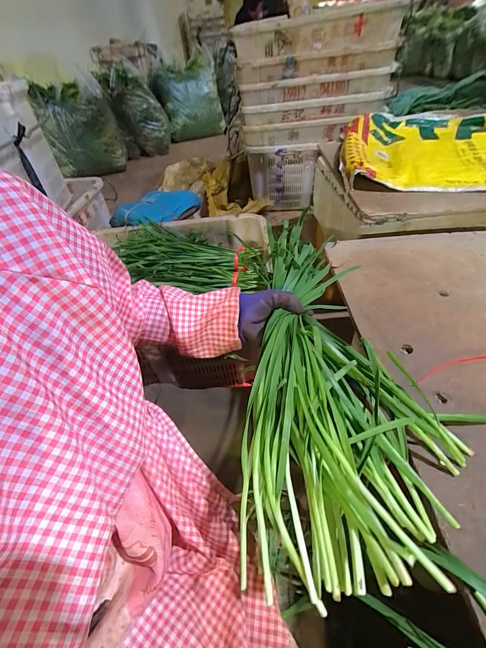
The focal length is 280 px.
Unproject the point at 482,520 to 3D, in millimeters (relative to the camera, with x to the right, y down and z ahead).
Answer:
(290, 239, 334)

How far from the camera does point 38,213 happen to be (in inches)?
8.02

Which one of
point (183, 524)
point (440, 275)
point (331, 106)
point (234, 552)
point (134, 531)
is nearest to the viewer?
point (134, 531)

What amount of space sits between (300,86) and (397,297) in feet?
4.016

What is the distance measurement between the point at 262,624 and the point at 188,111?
2939 mm

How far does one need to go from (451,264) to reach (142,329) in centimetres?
69.5

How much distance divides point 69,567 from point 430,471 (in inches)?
16.49

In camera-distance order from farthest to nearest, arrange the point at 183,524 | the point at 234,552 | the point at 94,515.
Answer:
the point at 234,552 → the point at 183,524 → the point at 94,515

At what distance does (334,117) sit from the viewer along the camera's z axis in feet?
4.292

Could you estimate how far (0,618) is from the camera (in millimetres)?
167

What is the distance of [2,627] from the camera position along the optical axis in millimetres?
166

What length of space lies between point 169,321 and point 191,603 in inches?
13.74

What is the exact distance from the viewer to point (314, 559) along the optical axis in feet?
0.804

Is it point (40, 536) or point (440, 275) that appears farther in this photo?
point (440, 275)

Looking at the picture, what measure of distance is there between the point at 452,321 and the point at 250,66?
4.004 ft

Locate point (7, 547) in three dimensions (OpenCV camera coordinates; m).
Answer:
(-0.150, 0.143, 0.175)

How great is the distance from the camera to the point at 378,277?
0.631m

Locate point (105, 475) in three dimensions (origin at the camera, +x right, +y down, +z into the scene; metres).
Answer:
(-0.124, 0.138, 0.250)

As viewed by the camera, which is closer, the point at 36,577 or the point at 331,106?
the point at 36,577

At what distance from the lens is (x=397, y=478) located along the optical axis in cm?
30.8

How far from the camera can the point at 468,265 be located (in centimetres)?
63.9

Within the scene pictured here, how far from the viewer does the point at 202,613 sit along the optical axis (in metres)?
0.325

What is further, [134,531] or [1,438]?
[134,531]
